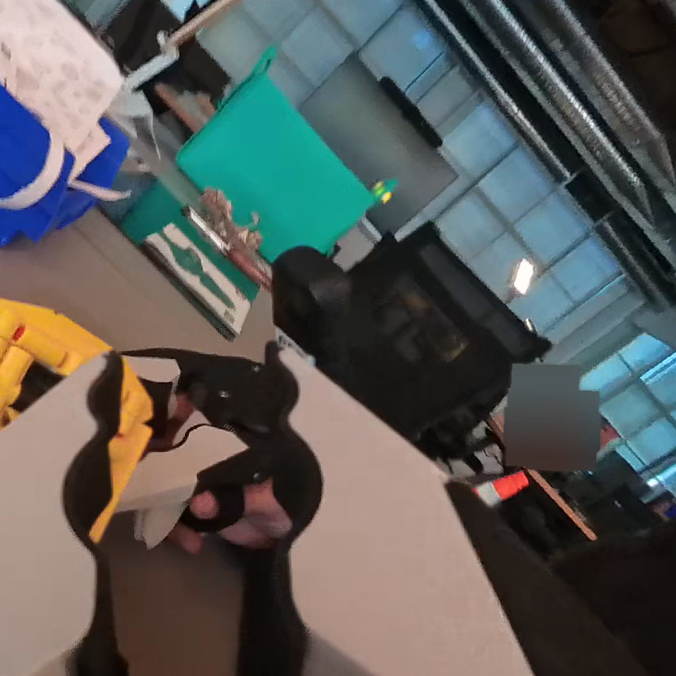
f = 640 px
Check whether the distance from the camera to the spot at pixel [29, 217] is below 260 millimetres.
no

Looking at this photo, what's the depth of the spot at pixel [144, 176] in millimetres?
1109 millimetres

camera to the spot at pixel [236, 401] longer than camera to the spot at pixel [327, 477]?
yes

